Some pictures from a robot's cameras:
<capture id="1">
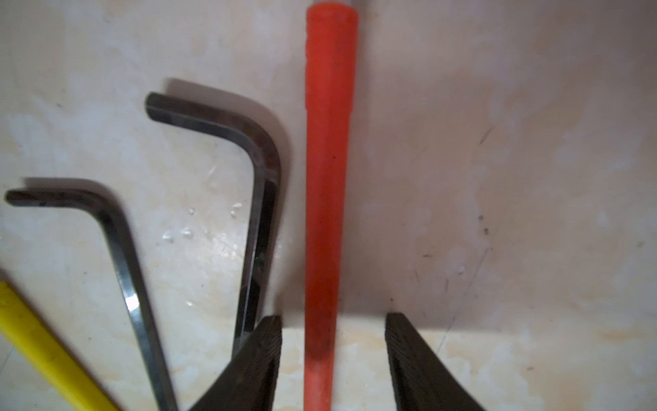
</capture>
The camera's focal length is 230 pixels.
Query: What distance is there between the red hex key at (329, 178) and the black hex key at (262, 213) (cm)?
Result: 3.0 centimeters
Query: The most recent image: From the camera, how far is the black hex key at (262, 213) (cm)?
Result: 8.6 centimeters
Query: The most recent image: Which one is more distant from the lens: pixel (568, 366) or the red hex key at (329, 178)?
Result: pixel (568, 366)
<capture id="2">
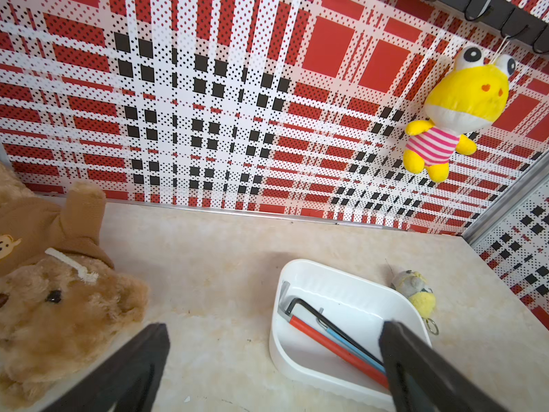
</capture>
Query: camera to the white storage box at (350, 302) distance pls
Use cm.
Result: 44.2 centimeters
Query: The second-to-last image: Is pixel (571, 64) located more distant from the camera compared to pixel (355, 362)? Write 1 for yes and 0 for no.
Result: 0
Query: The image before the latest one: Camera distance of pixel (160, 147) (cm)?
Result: 8.1 centimeters
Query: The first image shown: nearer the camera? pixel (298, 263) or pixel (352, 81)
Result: pixel (352, 81)
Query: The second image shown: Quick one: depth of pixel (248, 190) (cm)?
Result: 56.1 centimeters
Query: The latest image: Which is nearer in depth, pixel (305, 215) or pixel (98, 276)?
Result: pixel (98, 276)
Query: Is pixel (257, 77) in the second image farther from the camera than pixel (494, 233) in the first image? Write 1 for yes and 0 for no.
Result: 1
